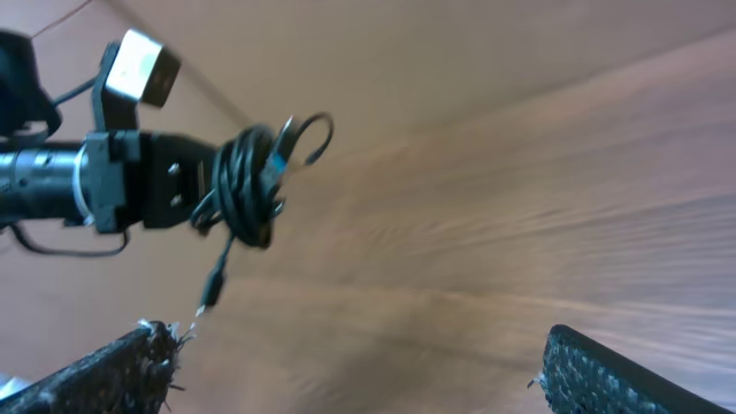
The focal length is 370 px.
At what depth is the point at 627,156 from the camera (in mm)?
449

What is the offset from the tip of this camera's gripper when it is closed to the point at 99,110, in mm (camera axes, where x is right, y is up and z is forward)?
(-173, 96, 146)

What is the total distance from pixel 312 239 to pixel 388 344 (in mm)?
373

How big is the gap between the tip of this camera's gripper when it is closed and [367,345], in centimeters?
47.9

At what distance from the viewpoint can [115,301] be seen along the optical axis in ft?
2.78

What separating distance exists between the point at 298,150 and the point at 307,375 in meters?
0.65

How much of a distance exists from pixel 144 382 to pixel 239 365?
2.409ft

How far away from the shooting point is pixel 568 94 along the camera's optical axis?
1.899 ft

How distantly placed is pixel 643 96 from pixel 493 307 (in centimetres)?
34.2

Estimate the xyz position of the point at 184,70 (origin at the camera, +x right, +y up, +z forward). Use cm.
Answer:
(-47.5, 35.5, 97.9)

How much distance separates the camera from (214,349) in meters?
0.83

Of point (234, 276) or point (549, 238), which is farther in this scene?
point (234, 276)

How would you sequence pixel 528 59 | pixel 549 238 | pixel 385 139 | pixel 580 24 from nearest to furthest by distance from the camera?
pixel 549 238
pixel 580 24
pixel 528 59
pixel 385 139

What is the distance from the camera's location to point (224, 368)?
29.83 inches

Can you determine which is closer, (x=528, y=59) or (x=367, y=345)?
(x=367, y=345)

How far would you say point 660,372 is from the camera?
1.020 ft

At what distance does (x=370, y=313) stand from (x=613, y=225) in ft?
1.14

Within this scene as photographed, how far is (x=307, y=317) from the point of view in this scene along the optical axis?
676 mm

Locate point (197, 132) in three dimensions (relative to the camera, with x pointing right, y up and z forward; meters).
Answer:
(-0.448, 0.193, 0.994)

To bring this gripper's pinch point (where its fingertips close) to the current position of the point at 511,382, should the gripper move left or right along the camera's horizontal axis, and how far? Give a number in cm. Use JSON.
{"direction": "right", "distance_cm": 15.2}

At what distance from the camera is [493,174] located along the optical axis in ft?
1.92

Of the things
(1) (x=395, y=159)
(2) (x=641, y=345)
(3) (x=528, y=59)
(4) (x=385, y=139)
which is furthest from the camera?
(4) (x=385, y=139)

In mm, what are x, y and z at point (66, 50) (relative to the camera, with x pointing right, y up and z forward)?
(-674, 350, 835)

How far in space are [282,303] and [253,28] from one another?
56.9 centimetres

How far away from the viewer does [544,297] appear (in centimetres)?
41.4

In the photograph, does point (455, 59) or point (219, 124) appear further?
point (219, 124)

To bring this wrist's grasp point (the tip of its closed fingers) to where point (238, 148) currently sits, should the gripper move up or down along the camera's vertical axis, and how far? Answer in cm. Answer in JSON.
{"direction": "up", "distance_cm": 7.0}
